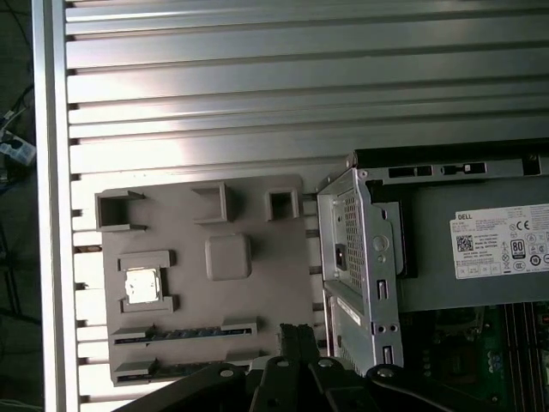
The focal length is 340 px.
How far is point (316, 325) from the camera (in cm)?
36.4
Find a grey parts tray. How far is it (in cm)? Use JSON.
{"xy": [174, 255], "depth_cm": 36.2}
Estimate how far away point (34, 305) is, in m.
1.18
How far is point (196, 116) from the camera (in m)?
0.38
